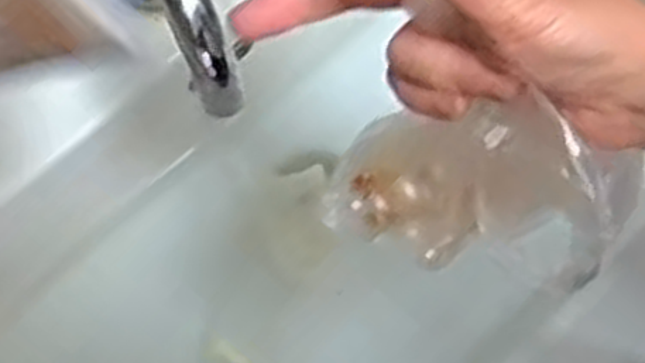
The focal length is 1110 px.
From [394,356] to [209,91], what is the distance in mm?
420

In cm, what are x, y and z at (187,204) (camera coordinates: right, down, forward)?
(-11.1, 1.8, 94.8)

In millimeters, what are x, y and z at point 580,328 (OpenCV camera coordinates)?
(162, 92, 690)

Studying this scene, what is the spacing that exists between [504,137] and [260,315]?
0.539 metres

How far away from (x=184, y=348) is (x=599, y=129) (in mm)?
607

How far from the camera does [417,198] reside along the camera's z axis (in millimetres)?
456

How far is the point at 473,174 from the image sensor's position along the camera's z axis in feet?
1.359

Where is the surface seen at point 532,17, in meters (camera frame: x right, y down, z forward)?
(0.069, -0.053, 0.356)

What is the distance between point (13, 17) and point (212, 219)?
641 mm

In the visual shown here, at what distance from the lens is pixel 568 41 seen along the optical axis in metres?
0.359

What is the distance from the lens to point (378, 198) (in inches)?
17.84

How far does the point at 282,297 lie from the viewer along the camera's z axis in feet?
2.979

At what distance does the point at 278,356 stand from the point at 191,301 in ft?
0.286

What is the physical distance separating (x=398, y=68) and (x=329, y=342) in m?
0.539

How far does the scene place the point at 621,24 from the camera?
0.371m

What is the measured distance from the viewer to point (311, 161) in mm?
887

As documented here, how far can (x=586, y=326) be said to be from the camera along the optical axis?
69.0 cm

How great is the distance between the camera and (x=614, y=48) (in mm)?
362
